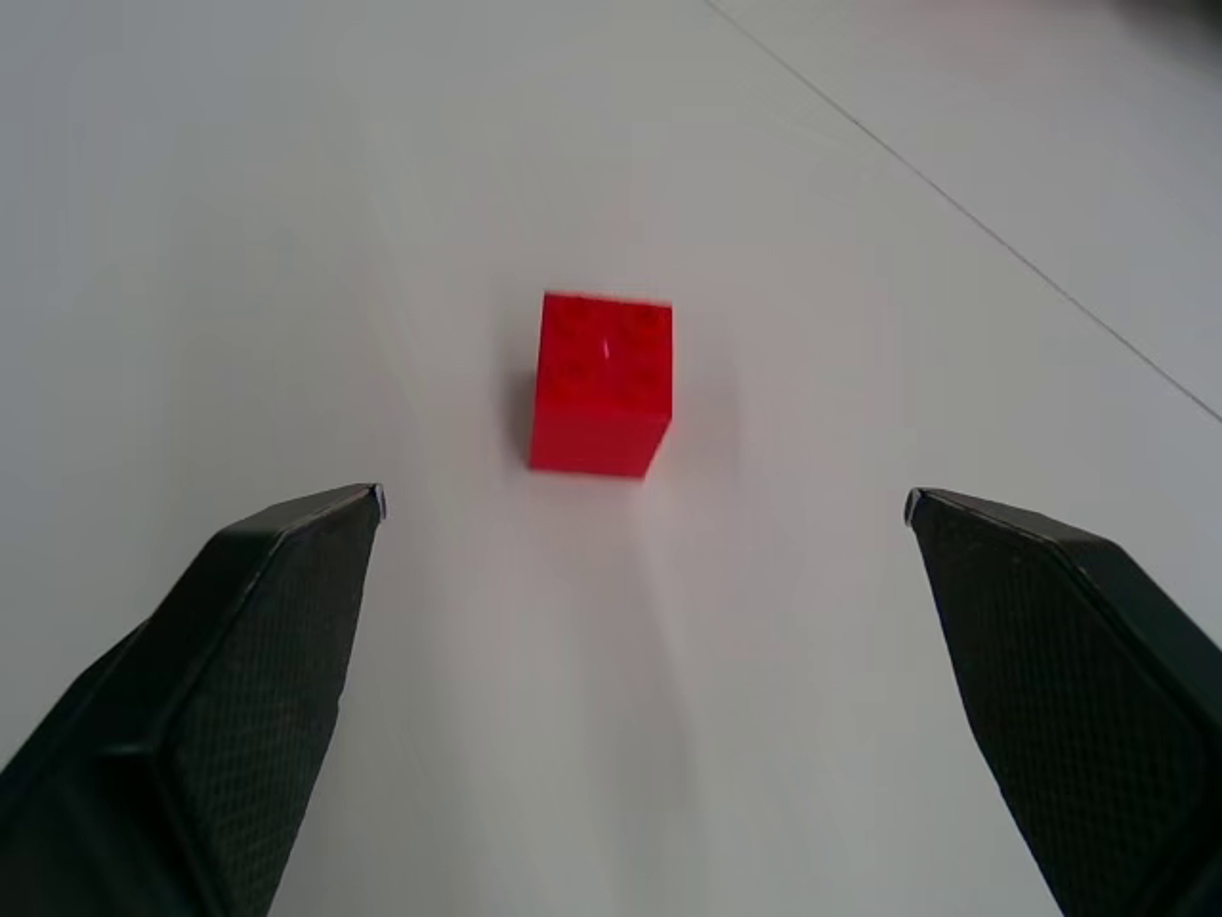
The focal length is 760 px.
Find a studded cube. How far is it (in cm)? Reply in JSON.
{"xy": [604, 348], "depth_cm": 16.4}
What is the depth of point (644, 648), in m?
0.173
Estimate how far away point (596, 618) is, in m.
0.175
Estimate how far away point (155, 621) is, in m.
0.062
